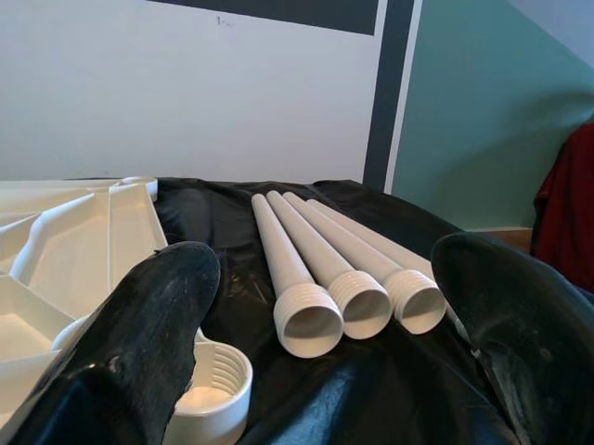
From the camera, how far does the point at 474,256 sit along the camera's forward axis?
8.4 cm

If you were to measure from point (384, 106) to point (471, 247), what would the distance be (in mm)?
898

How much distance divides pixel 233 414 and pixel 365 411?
72mm

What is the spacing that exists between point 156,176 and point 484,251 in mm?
784

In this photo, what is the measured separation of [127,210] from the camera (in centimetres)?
45.9

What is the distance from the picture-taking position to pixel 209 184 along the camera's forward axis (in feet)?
2.242

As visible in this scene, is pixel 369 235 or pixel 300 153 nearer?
pixel 369 235

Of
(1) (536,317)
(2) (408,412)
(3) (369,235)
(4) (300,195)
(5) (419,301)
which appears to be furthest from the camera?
(4) (300,195)

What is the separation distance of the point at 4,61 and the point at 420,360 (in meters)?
0.806

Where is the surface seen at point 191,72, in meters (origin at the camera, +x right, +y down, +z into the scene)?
(-0.219, -0.296, 0.762)

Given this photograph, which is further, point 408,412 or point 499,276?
point 408,412

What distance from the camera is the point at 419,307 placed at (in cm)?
30.6

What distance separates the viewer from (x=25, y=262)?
0.997 ft

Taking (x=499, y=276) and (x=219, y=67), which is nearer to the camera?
(x=499, y=276)

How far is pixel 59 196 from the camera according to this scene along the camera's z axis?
0.491 metres

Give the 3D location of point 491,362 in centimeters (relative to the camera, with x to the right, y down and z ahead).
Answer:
(3.9, 3.0, 7.7)

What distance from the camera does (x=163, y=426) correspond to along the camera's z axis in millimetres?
71

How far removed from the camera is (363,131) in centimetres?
92.7

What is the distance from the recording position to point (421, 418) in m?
0.199

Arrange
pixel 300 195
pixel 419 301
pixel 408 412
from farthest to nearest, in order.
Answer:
pixel 300 195
pixel 419 301
pixel 408 412

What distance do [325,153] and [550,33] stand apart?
0.649m

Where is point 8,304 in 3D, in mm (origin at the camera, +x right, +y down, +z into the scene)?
(-190, 57, 244)
